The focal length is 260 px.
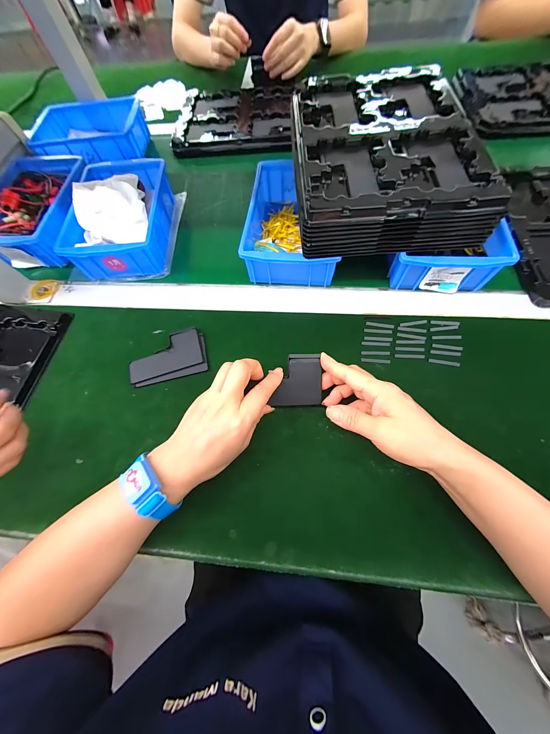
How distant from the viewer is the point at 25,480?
11.95 inches

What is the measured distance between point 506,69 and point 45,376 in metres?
1.03

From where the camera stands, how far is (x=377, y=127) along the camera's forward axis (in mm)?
321

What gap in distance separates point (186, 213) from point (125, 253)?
15.4 centimetres

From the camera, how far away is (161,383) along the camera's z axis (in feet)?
1.09

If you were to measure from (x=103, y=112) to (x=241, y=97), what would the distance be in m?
0.29

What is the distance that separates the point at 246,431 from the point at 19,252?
45.2cm

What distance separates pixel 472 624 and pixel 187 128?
4.775 ft

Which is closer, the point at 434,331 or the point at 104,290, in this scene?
the point at 434,331

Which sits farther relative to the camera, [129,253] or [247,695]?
[129,253]

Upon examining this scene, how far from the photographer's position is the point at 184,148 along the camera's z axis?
1.670 feet

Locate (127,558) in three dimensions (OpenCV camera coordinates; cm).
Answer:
(-13.9, 17.9, 24.1)

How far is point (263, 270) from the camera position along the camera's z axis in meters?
0.36

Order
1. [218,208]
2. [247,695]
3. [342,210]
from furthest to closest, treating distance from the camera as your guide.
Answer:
1. [218,208]
2. [342,210]
3. [247,695]

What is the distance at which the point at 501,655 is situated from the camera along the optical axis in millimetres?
676

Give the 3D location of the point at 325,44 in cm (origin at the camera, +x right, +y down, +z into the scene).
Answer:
(11.3, -72.3, 57.5)

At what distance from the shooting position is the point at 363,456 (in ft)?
0.94

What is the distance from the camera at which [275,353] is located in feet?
1.16

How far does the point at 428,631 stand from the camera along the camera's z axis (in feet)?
2.59

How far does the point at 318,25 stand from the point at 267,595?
3.412 feet

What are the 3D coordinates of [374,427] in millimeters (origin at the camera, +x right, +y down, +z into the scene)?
(87, 53, 225)

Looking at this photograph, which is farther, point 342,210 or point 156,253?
point 156,253

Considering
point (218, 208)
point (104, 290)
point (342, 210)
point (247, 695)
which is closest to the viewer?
point (247, 695)
